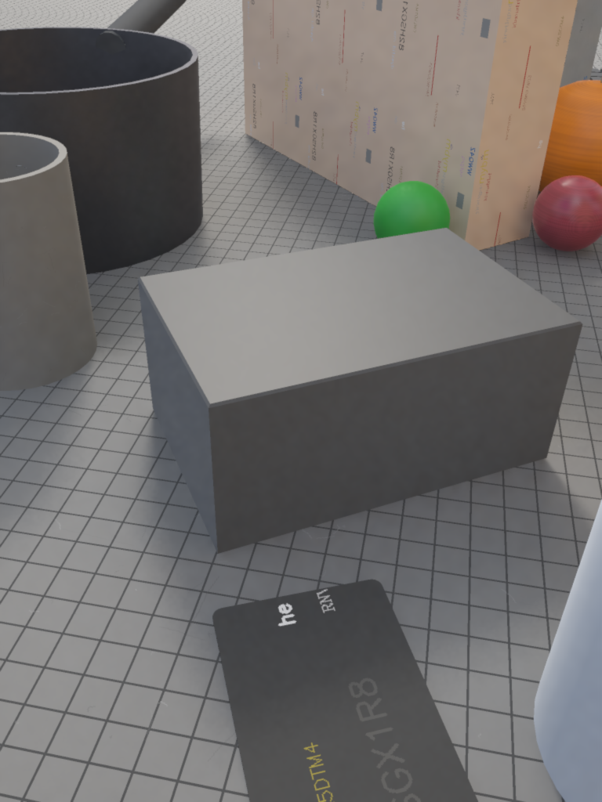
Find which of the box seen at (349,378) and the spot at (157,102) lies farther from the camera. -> spot at (157,102)
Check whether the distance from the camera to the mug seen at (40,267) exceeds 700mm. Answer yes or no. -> No
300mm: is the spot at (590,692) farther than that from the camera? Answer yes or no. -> No
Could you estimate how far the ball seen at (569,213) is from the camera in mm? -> 422
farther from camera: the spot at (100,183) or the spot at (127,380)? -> spot at (100,183)
